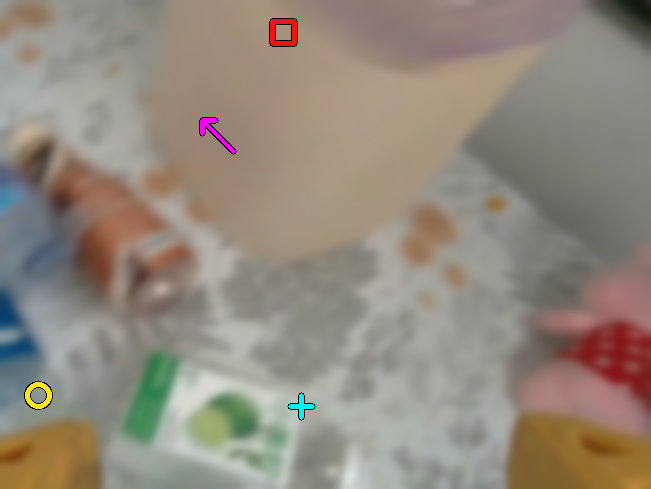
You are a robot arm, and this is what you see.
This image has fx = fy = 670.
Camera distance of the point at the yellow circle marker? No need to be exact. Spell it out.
Thirty-eight centimetres
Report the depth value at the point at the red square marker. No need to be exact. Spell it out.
Thirty-five centimetres
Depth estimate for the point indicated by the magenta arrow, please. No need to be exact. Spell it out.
Forty-four centimetres
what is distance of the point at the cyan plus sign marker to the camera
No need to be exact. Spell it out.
Thirty-nine centimetres
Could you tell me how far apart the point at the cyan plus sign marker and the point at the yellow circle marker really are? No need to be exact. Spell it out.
Fifteen centimetres
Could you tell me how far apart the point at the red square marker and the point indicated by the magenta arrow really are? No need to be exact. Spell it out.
Eleven centimetres
